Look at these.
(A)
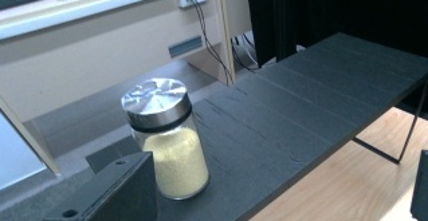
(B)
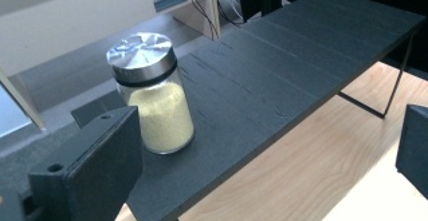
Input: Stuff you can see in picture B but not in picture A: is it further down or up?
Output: Down
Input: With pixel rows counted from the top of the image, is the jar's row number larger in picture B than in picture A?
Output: No
